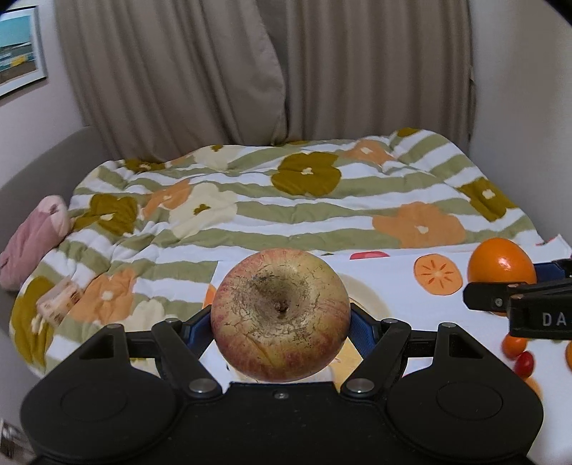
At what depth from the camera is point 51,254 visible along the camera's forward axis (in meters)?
0.67

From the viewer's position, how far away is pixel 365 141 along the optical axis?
45.03 inches

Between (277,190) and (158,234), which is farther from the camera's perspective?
(277,190)

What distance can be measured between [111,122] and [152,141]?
300 mm

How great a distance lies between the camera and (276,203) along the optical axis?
87.3 centimetres

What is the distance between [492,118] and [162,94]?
1670 millimetres

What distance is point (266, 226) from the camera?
805 millimetres

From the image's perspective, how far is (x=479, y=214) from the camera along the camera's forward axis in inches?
27.41

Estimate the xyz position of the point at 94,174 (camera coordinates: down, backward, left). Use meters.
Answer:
(-0.349, -0.994, 0.881)

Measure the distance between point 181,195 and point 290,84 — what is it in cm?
69.3

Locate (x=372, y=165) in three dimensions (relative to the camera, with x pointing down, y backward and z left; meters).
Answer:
(-0.308, -0.916, -0.337)

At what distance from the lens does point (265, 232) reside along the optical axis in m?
0.79

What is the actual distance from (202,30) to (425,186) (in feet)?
3.79

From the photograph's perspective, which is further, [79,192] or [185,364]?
[79,192]

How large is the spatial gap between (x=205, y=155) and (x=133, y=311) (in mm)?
874

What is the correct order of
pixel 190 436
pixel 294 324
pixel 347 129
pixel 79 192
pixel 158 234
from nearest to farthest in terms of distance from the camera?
pixel 190 436 → pixel 294 324 → pixel 158 234 → pixel 79 192 → pixel 347 129

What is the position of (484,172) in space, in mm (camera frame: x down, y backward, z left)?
(-406, -1077, -1083)

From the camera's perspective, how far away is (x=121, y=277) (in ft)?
2.38

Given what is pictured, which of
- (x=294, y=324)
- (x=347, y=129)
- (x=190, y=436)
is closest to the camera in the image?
(x=190, y=436)

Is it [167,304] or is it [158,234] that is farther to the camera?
[158,234]

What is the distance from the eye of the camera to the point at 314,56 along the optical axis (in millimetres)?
1001

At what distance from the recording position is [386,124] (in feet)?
4.01

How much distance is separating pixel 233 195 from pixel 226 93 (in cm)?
57.8
